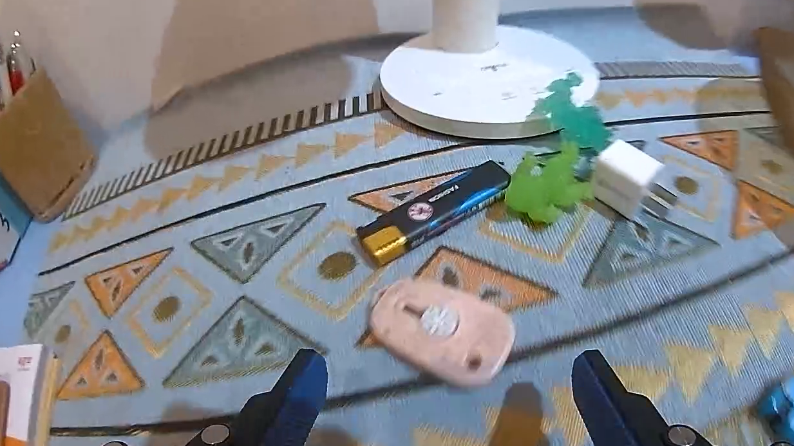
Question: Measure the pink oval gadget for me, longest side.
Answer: 59 millimetres

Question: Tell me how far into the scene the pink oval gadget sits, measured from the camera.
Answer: 158 millimetres

